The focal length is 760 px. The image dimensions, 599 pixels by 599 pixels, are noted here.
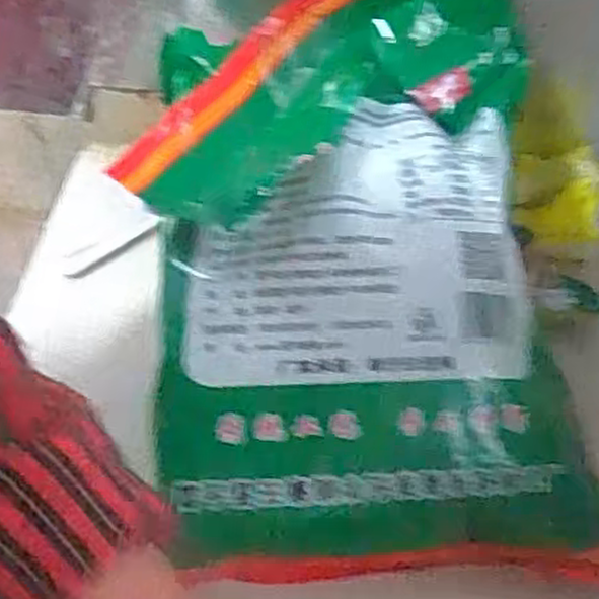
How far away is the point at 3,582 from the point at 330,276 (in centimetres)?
20.4

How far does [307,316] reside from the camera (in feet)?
1.304

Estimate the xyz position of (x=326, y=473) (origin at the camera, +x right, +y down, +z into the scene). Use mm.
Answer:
(14, 87, 385)

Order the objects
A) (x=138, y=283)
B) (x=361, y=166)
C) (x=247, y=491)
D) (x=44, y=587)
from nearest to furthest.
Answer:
(x=44, y=587), (x=247, y=491), (x=361, y=166), (x=138, y=283)

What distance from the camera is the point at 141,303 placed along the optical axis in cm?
55.2

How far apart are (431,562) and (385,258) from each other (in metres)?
0.161

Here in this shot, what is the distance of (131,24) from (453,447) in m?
0.365

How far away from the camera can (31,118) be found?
2.034ft

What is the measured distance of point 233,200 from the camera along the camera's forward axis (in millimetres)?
422

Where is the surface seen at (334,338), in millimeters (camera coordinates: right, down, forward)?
(19, 20, 394)

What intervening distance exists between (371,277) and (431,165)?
0.264 feet

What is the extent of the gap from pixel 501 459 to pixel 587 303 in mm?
159

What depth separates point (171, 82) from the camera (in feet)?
1.597

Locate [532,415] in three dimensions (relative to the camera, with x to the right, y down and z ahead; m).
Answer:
(0.124, 0.062, 0.399)

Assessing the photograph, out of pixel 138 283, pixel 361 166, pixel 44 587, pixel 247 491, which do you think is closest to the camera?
pixel 44 587

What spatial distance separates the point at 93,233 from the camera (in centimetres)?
57.0

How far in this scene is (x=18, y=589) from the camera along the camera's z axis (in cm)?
27.7

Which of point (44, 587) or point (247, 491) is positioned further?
point (247, 491)

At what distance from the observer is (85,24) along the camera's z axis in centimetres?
54.4

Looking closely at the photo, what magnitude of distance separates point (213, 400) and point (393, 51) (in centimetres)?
25.9

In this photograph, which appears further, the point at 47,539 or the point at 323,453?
the point at 323,453

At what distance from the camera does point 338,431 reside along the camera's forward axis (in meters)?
0.386

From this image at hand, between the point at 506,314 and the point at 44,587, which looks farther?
the point at 506,314
